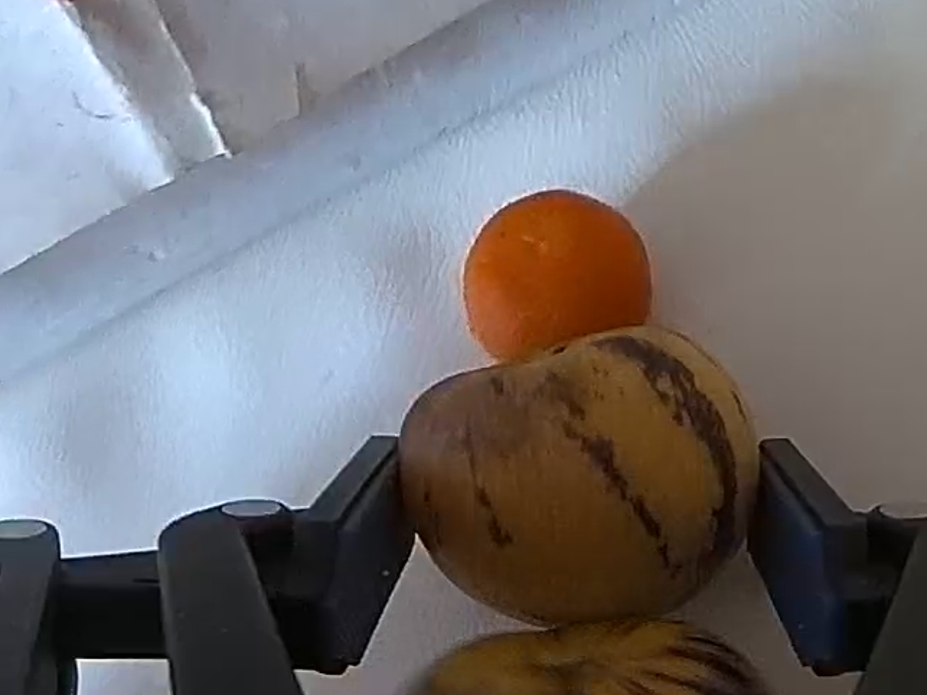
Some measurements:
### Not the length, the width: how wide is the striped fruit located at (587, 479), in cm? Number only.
4.2

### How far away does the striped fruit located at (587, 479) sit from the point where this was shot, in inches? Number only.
4.7

